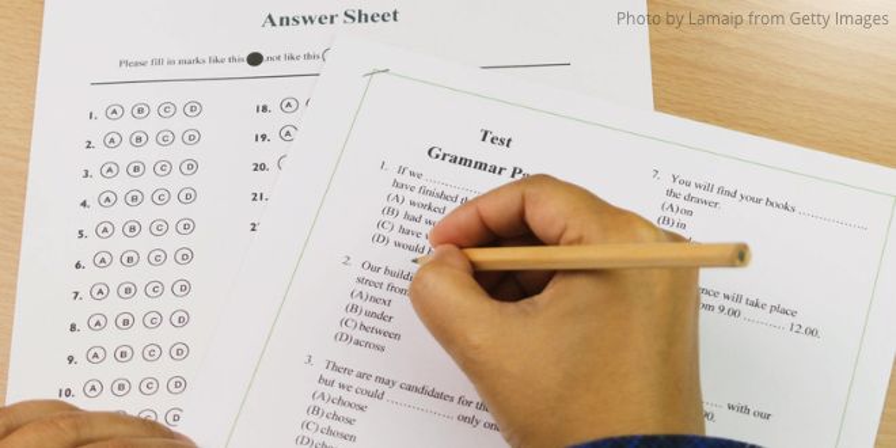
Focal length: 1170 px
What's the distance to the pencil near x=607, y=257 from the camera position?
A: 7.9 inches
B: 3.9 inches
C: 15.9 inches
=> C
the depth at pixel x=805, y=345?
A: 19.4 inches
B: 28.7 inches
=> A
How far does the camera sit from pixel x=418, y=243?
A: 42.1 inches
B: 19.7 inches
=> B
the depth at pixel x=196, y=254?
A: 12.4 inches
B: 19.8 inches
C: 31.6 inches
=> B
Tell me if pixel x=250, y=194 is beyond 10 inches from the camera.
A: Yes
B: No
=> A
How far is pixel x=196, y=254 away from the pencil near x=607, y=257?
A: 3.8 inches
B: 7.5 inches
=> B
